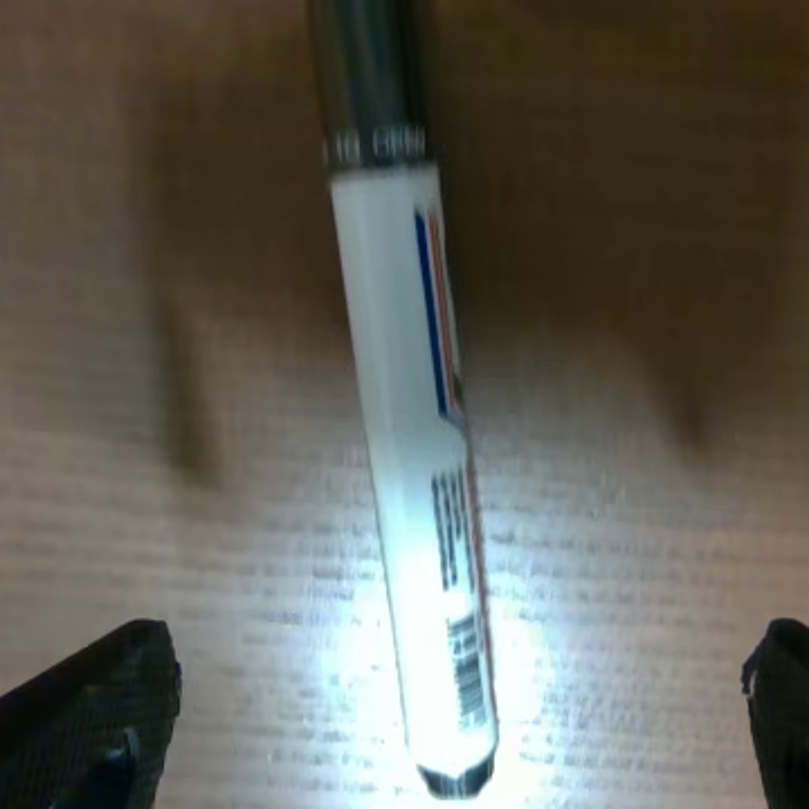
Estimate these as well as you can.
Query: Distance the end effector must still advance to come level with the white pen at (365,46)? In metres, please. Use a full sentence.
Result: Counting only the direction the gripper points, the white pen at (365,46) is ahead of the jaw tips by 0.032 metres.
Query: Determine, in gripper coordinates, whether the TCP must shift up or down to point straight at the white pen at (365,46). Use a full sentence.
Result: For pointing at the white pen at (365,46), the required vertical shift in the gripper's frame is up.
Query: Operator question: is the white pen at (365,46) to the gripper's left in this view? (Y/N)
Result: Y
